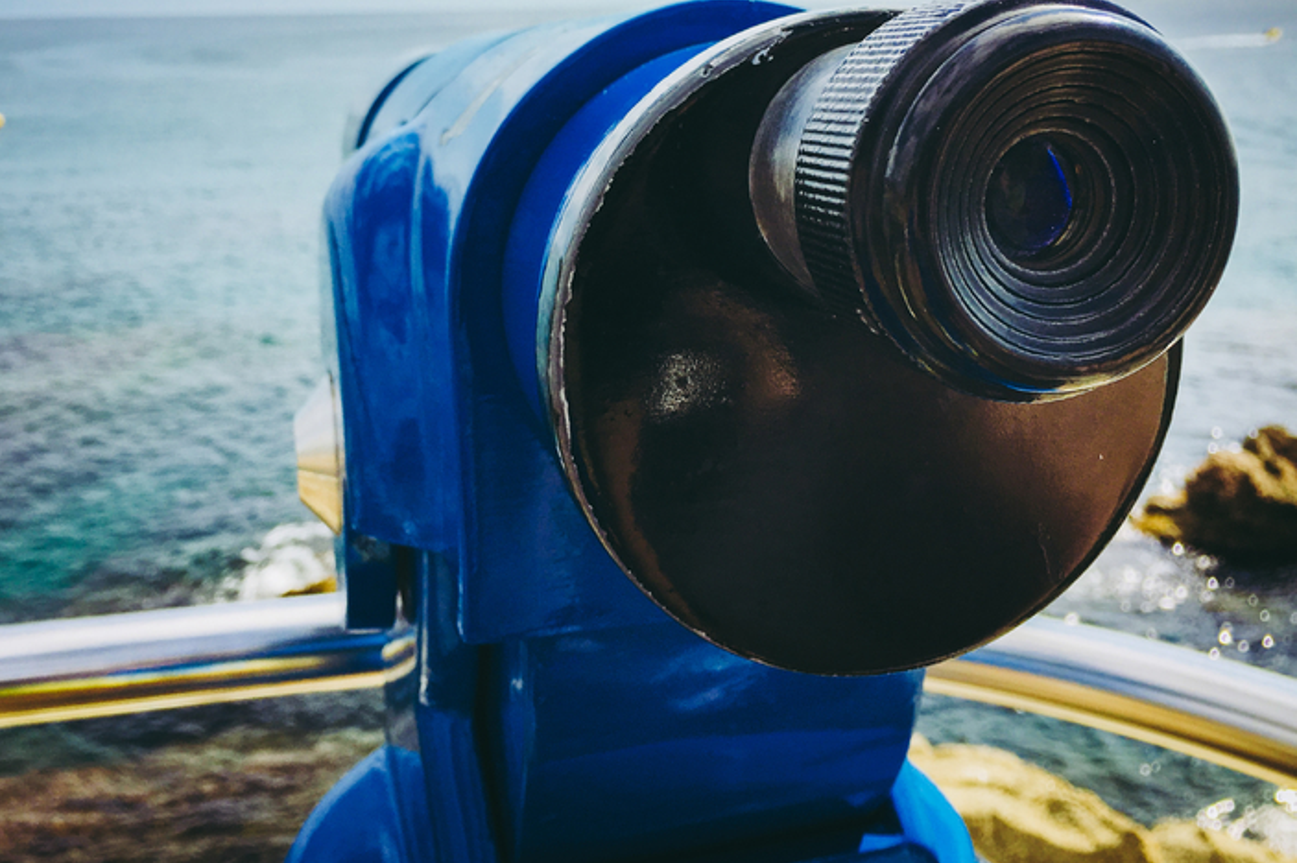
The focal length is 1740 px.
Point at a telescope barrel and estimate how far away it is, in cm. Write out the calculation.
Location: (1002, 189)
Edges: (755, 155), (1235, 222)
Span in the image = sqrt((1235 - 755)^2 + (222 - 155)^2) = 485 px
True span: about 6.5 cm
Distance from the camera = focal length * true span / span in the image = 1740 * 6.5 / 485 = 23.3 cm
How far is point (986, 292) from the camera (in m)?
0.23
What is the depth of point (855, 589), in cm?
29.1
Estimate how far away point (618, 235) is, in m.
0.28
